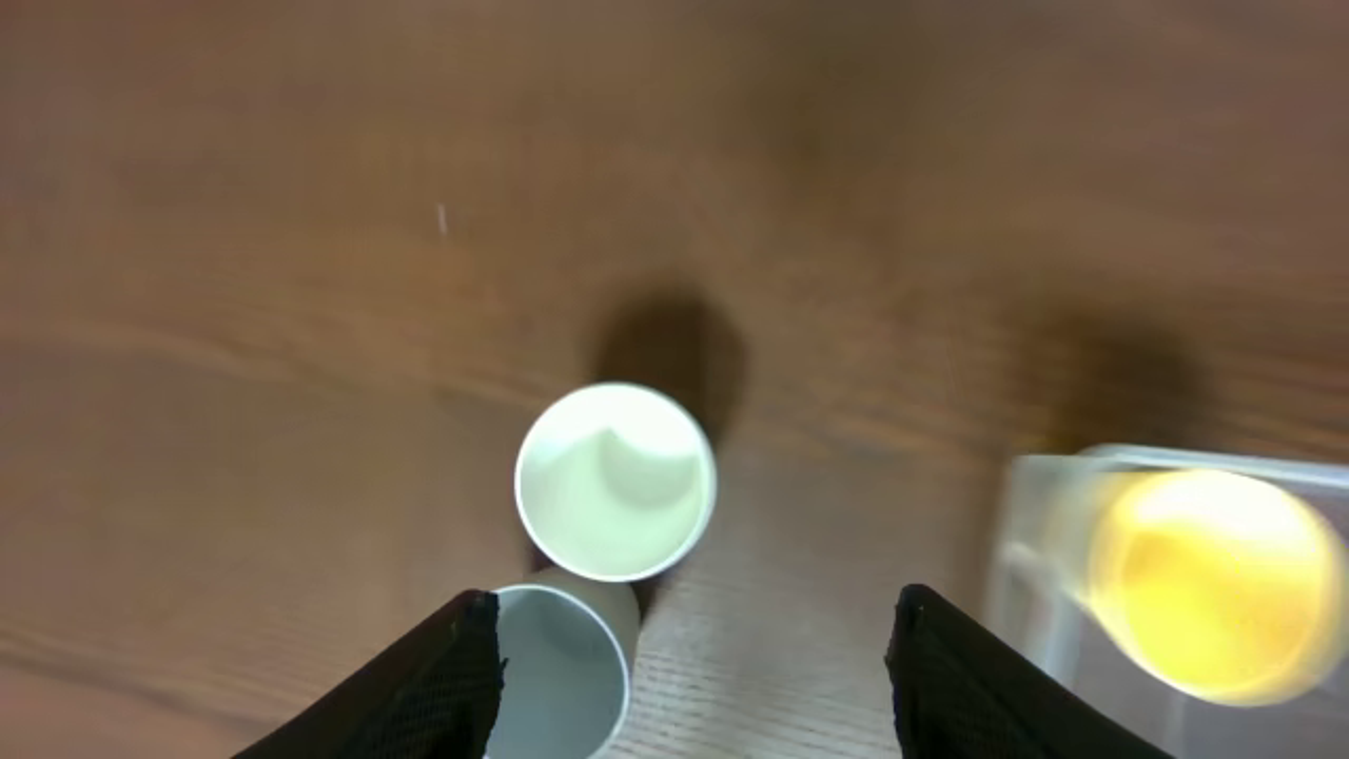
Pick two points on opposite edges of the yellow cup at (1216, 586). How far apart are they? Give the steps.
Actual span ≈ 7.8 cm
Edge pixels: (1216, 471), (1216, 701)
Span in pixels = 701 - 471 = 230 px
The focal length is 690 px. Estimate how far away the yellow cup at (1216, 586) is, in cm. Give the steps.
Distance from the camera = focal length * actual span / span in pixels = 690 * 7.8 / 230 = 23.4 cm
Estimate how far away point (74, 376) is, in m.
0.362
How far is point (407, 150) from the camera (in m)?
0.341
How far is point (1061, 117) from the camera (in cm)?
30.9
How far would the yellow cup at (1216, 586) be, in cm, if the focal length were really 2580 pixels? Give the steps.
Distance from the camera = focal length * actual span / span in pixels = 2580 * 7.8 / 230 = 87.5 cm
